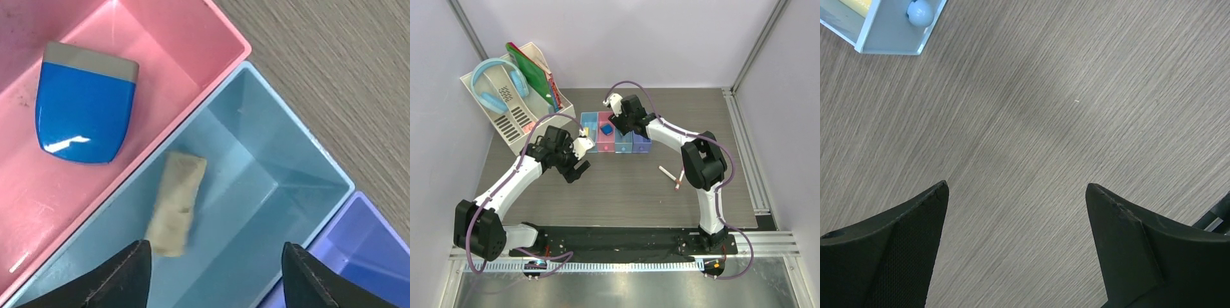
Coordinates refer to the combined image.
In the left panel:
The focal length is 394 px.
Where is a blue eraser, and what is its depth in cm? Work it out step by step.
Pixel: (89, 103)
Edge pixels: (73, 162), (93, 50)
Span in the image = √((93 - 73)² + (162 - 50)²) = 114 px
Physical span ≈ 5.3 cm
Distance from the camera = focal length × physical span / span in the image = 394 × 5.3 / 114 = 18.3 cm
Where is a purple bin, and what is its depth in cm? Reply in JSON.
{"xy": [371, 275], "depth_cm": 23.2}
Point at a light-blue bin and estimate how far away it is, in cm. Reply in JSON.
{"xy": [250, 165], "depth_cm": 23.0}
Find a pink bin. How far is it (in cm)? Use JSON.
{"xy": [171, 34], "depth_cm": 19.0}
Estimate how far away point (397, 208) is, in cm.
26.8
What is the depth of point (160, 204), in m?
0.203
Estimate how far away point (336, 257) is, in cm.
25.1
